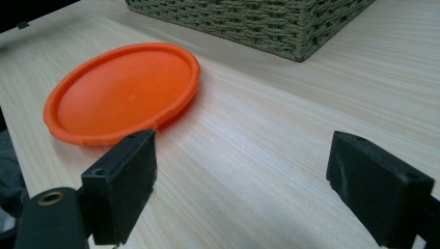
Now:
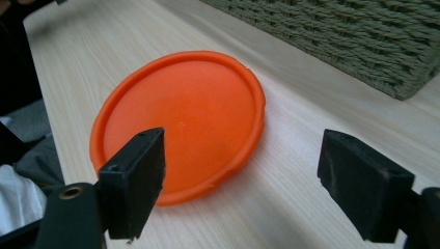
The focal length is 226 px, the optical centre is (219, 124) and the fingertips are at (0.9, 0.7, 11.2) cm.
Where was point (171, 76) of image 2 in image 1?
[123, 64]
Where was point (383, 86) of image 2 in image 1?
[286, 54]
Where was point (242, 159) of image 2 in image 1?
[179, 103]
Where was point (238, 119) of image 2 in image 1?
[179, 85]
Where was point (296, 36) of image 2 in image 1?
[225, 29]
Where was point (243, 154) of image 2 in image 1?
[180, 100]
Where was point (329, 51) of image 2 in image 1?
[248, 35]
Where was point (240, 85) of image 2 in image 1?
[181, 64]
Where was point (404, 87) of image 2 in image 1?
[297, 50]
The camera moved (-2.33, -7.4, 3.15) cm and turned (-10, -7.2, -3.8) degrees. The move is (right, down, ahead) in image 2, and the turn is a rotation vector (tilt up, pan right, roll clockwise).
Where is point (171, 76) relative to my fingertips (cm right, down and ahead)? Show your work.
In image 1: (123, 64)
Lens distortion: small
With the camera's turn undone = (123, 64) rotated by (10, 7.2, 3.8) degrees = (155, 17)
Shift in y = 17 − 76 = -59 px
Pixels from centre = 17 − 124 = -107 px
Depth = (focal length × move down − pixels from centre × move ahead) ÷ shift = (226 × (-7.4) − (-107) × 3.15) ÷ (-59) = (-1672.4 − (-337.05)) ÷ (-59) = -1335.35 ÷ (-59) = 22.6 cm
Right of the camera = (x − centre x) × depth ÷ focal length = (171 − 219) × 22.6 ÷ 226 = -4.8 cm
Down from the camera = (y − centre y) × depth ÷ focal length = (76 − 124) × 22.6 ÷ 226 = -4.8 cm
Offset = (right, down, depth) − fingertips = (-4.8, -4.8, 22.6) − (0.9, 0.7, 11.2) = (-5.7, -5.5, 11.4) cm
Is that point where the fingertips would close? no
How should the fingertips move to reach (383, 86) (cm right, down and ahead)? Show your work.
In image 1: (286, 54)
Lens distortion: small
With the camera's turn undone = (286, 54) rotated by (10, 7.2, 3.8) degrees = (331, 9)
Shift in y = 9 − 86 = -77 px
Pixels from centre = 9 − 124 = -115 px
Depth = (focal length × move down − pixels from centre × move ahead) ÷ shift = (226 × (-7.4) − (-115) × 3.15) ÷ (-77) = (-1672.4 − (-362.25)) ÷ (-77) = -1310.15 ÷ (-77) = 17.0 cm
Right of the camera = (x − centre x) × depth ÷ focal length = (383 − 219) × 17.0 ÷ 226 = 12.3 cm
Down from the camera = (y − centre y) × depth ÷ focal length = (86 − 124) × 17.0 ÷ 226 = -2.9 cm
Offset = (right, down, depth) − fingertips = (12.3, -2.9, 17.0) − (0.9, 0.7, 11.2) = (11.4, -3.6, 5.8) cm
Is that point where the fingertips would close? no
